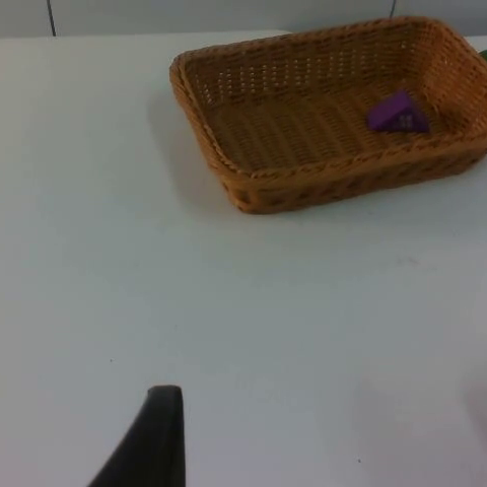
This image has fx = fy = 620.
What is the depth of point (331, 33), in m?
0.643
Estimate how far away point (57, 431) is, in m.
0.423
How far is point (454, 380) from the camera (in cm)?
45.3
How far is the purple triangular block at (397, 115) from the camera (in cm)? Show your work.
Real span: about 3.9 cm
Edge pixels: (397, 131), (399, 92)
Apparent span = sqrt((399 - 397)^2 + (131 - 92)^2) = 39 px
Depth = focal length * real span / apparent span = 620 * 3.9 / 39 = 62.0 cm
